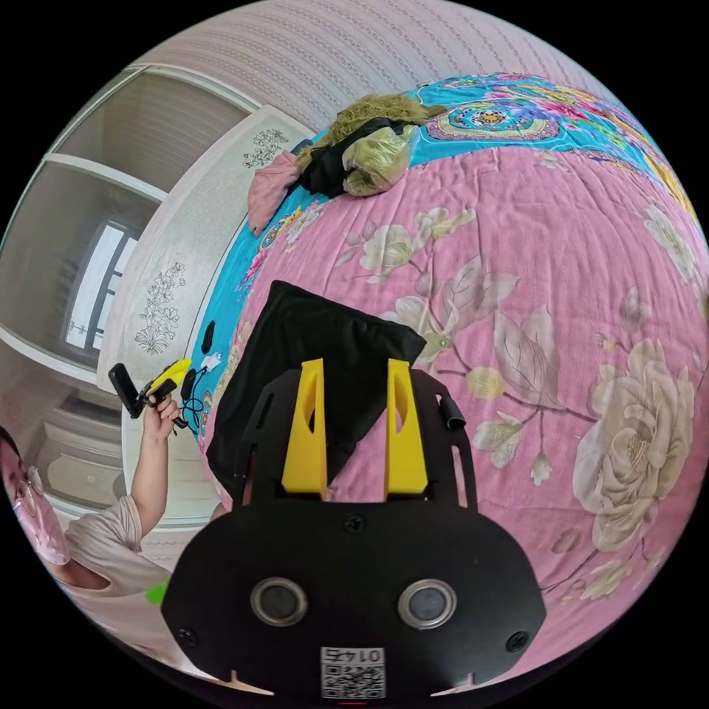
* **how much farther pixel (194, 342) is than pixel (335, 254) (cm):** 57
* **pixel (191, 471) distance from pixel (529, 346) (cm):** 189
* **Euclidean pixel (318, 518)–pixel (194, 342) (cm):** 126
* **distant one of pixel (529, 346), pixel (318, 518):** pixel (529, 346)
* **viewer distance to pixel (507, 418) (cm):** 17
* **pixel (191, 471) z-depth (cm):** 114
* **point-to-point distance pixel (507, 418)–pixel (272, 217) (cm):** 112
